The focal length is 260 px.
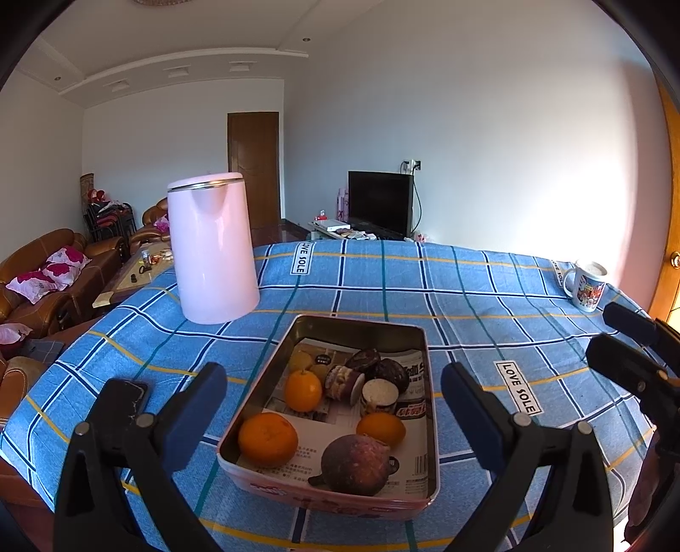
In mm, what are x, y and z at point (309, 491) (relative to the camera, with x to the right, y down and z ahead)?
(-14, 120, 121)

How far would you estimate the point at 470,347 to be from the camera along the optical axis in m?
0.310

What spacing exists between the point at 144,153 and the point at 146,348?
13.928ft

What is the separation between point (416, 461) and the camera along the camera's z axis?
0.566 ft

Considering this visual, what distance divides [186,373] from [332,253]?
346 millimetres

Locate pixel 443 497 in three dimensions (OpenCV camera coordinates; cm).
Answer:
(8.7, 16.1, 14.1)

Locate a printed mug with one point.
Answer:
[586,286]

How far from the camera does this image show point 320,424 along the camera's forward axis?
0.705 feet

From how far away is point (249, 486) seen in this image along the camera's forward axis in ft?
0.461

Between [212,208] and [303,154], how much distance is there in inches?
139.15

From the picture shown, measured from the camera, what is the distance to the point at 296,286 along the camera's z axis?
46.6 centimetres

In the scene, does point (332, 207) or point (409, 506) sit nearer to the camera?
point (409, 506)

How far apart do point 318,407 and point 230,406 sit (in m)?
0.087

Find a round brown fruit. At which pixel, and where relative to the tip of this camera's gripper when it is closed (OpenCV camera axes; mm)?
(356,466), offset (15, 76, 6)

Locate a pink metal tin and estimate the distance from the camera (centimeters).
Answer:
(359, 324), 29.5 centimeters

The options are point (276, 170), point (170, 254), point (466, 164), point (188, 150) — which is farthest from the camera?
point (276, 170)

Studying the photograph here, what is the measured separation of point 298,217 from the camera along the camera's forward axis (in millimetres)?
3896

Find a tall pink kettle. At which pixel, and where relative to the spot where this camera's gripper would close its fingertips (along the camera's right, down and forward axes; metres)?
(213, 250), offset (-0.164, -0.090, 0.198)

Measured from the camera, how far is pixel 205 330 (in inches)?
13.44

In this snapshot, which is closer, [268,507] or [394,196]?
[268,507]

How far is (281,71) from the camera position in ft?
9.771
